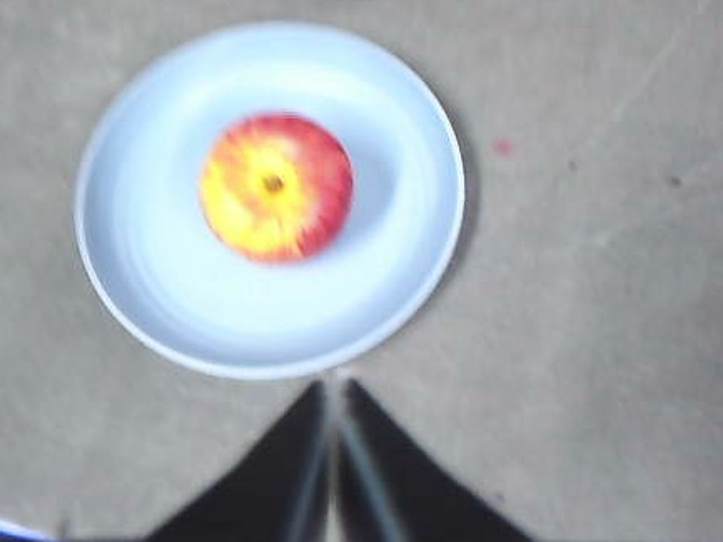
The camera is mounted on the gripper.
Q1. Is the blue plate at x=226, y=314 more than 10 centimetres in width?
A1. Yes

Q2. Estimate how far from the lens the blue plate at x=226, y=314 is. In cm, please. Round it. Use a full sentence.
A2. Judging by eye, the blue plate at x=226, y=314 is 39 centimetres from the camera.

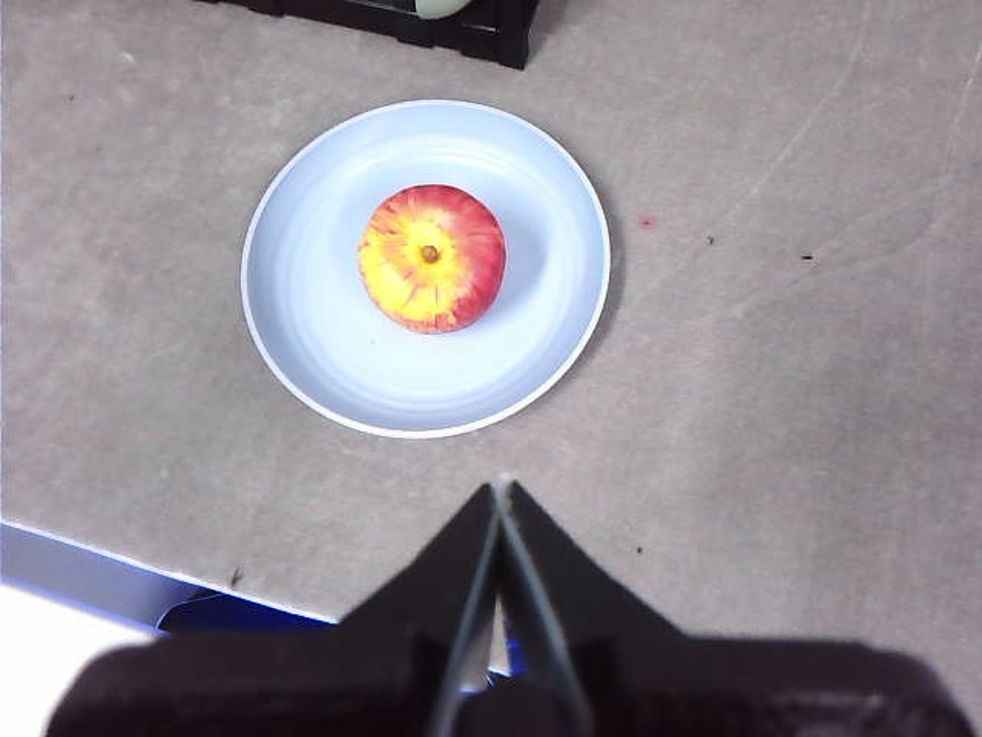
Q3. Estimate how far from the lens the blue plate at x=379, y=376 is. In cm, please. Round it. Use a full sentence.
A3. Judging by eye, the blue plate at x=379, y=376 is 38 centimetres from the camera.

